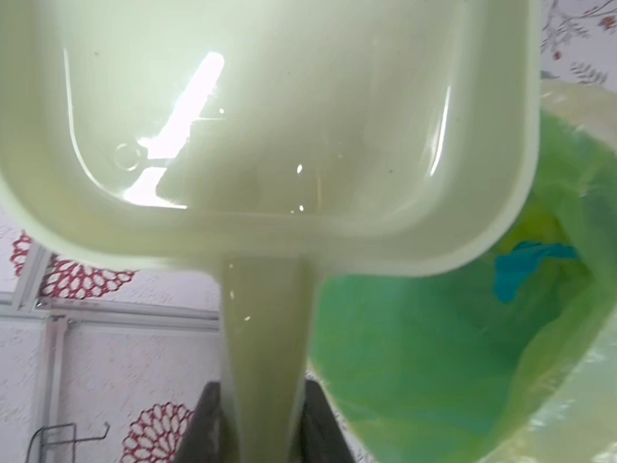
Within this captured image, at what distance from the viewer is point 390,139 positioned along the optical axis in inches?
4.02

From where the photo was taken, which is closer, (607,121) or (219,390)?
(219,390)

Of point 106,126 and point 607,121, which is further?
point 607,121

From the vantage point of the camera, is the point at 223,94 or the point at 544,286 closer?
the point at 223,94

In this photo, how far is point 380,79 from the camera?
3.91 inches

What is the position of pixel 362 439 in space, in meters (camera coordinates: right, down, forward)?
(0.031, 0.119, 0.253)

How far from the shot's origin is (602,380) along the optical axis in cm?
17.7

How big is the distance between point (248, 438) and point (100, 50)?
3.48 inches

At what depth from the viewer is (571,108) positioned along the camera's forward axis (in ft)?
0.648

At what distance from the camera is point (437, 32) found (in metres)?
0.100

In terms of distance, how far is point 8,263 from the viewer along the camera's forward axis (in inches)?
21.96

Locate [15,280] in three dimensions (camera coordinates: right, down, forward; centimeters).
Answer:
(-49.3, 7.8, 58.4)

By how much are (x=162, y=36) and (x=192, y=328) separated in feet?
2.634

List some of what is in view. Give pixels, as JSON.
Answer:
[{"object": "dustpan handle", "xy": [261, 320]}]

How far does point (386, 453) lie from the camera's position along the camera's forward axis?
244 millimetres

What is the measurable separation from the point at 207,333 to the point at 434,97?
82.6 cm

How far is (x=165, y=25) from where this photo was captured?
85mm

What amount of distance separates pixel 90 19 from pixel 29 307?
0.697 meters
